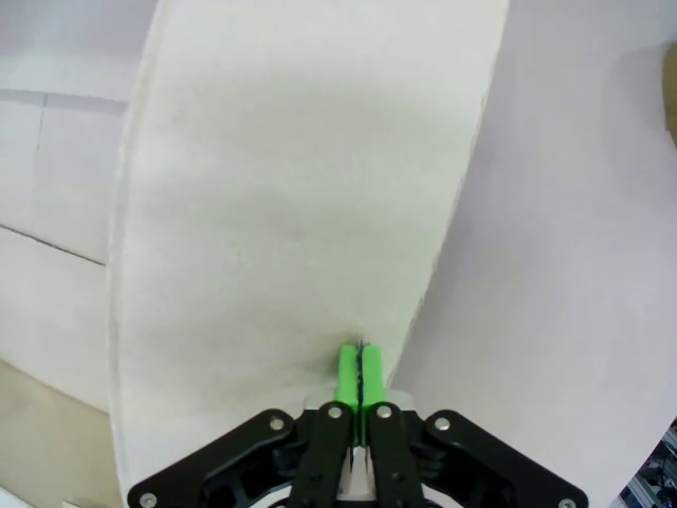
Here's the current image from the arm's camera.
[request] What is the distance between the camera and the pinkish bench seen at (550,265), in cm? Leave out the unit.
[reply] 20.8
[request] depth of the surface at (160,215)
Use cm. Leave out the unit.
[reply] 9.8
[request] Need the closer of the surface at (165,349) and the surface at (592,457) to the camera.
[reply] surface at (165,349)
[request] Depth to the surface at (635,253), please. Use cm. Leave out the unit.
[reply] 20.7
